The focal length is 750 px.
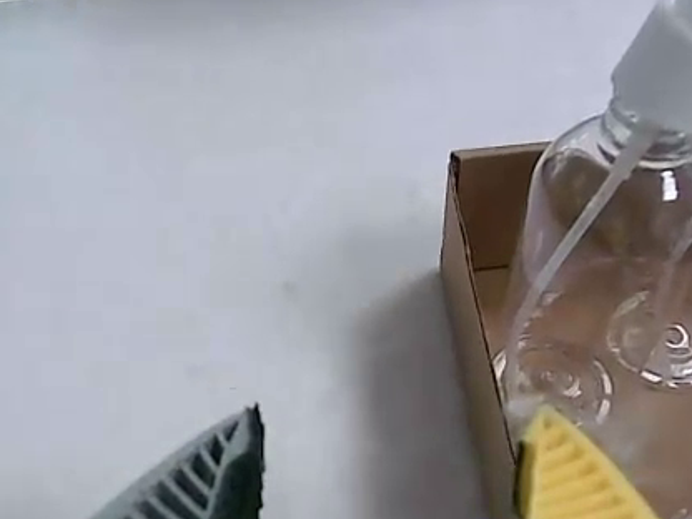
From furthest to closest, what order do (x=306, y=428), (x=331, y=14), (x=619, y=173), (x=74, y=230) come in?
(x=331, y=14) → (x=74, y=230) → (x=306, y=428) → (x=619, y=173)

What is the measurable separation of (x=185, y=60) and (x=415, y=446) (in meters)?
0.23

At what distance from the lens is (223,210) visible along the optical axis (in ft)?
0.96

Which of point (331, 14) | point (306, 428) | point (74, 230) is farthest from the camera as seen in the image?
point (331, 14)

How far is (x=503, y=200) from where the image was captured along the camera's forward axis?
9.53 inches

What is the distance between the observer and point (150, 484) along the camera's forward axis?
0.344 ft

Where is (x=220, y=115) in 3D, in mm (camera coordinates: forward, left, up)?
(332, 55, 63)

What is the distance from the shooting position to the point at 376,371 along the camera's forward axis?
239 millimetres

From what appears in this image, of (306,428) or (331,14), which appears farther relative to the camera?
(331,14)

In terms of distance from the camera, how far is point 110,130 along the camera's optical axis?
326 mm

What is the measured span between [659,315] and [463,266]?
0.234ft

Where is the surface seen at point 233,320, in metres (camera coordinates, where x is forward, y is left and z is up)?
(0.254, 0.038, -0.021)

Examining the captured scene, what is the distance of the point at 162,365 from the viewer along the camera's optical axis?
0.24m

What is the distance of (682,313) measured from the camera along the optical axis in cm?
24.7

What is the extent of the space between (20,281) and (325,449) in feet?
0.43

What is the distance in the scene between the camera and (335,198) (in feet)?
0.97

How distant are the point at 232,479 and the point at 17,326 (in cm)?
17.3

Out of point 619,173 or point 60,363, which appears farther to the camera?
point 60,363

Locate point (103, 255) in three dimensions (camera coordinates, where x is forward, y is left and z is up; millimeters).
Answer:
(276, 90, 2)

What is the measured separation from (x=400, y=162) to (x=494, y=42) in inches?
3.83

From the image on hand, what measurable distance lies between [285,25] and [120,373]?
211mm

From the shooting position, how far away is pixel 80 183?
0.995ft

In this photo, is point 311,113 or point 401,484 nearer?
point 401,484
